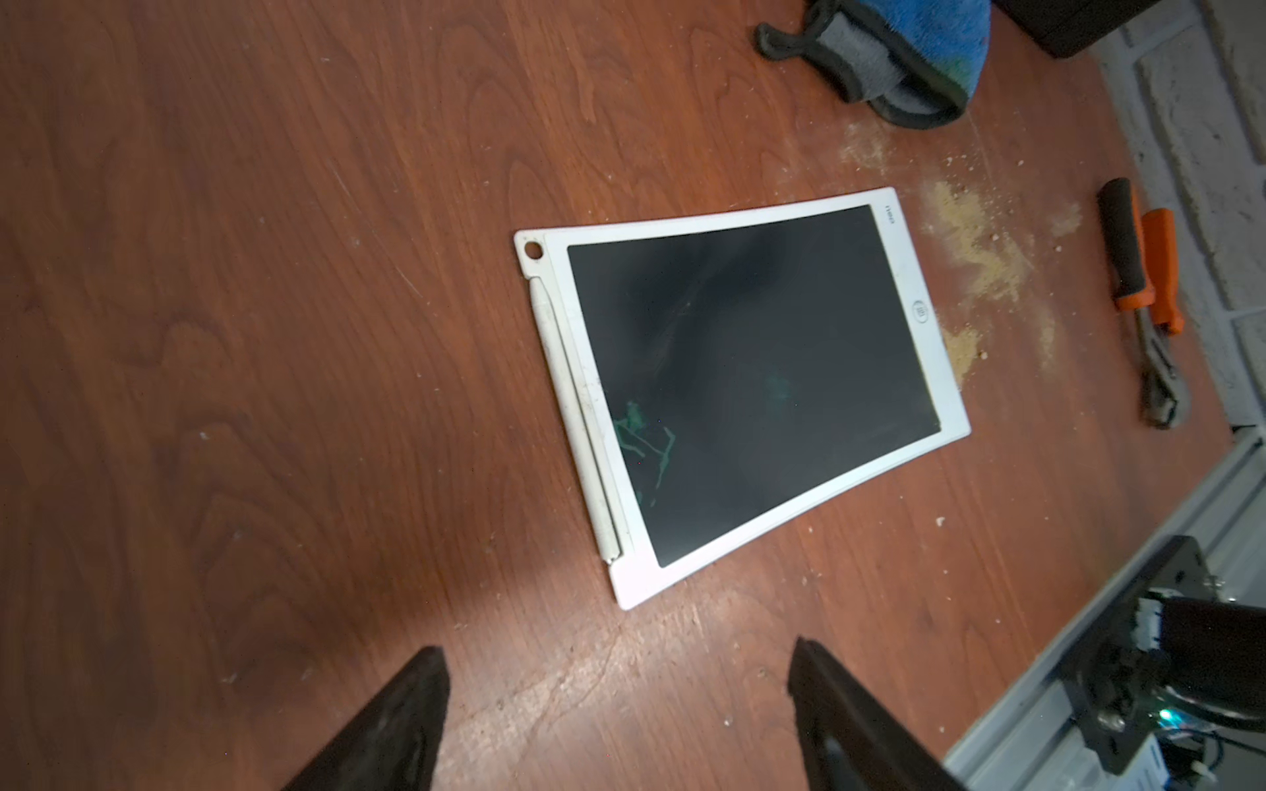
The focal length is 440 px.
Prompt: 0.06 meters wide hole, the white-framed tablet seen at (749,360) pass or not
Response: No

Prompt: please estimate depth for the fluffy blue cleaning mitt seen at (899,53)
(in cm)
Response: ~27.8 centimeters

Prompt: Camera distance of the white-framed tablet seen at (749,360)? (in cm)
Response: ~23.0 centimeters

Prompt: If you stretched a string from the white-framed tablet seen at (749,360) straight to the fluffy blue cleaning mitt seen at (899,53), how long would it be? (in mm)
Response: ~219 millimeters

